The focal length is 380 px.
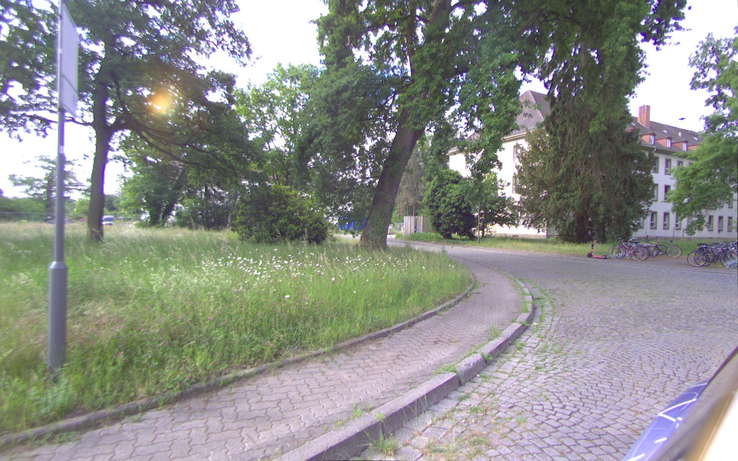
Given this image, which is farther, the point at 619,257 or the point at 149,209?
the point at 149,209

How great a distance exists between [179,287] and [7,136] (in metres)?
18.8

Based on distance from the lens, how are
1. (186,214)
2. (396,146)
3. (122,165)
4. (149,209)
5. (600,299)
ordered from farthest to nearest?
(122,165)
(149,209)
(186,214)
(396,146)
(600,299)

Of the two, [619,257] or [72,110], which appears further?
[619,257]

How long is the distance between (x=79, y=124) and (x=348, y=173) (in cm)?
1196

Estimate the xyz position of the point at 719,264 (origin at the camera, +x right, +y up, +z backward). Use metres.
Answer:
(16.47, -1.72, -17.68)

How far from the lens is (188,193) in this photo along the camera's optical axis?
39.8 meters

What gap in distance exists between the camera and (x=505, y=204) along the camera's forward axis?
34687mm

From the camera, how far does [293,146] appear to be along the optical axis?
1446 centimetres

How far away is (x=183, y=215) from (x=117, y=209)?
10.0 m

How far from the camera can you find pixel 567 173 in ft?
90.3

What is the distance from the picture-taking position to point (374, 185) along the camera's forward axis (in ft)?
54.0

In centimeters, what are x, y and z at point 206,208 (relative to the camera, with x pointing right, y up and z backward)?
(-1730, 190, -4205)

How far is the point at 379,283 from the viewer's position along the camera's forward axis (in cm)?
681

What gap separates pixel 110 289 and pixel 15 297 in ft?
3.05

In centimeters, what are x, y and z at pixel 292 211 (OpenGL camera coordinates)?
(-414, 81, -2199)

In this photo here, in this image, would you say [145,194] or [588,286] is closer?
[588,286]

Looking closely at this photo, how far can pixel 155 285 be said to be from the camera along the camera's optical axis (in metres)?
4.93

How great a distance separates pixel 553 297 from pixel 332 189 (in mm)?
12253

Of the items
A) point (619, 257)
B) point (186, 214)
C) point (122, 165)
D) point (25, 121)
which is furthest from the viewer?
point (122, 165)

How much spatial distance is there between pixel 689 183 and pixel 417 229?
26699mm

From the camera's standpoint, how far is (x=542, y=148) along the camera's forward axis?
103 feet

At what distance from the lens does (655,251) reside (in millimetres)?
23427
